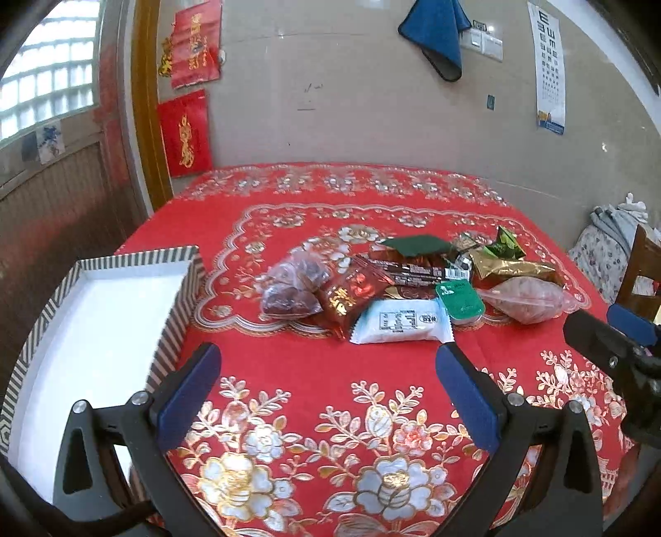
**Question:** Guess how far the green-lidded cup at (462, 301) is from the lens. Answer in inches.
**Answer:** 9.0 in.

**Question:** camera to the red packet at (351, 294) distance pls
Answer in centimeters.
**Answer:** 22.1 cm.

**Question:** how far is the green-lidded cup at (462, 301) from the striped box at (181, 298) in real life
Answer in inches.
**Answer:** 10.7 in.

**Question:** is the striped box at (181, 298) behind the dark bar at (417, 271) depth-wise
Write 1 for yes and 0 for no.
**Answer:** 0

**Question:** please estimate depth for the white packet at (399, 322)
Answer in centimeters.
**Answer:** 20.9 cm.

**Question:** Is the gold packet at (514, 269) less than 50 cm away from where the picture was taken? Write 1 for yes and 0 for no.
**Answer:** 1

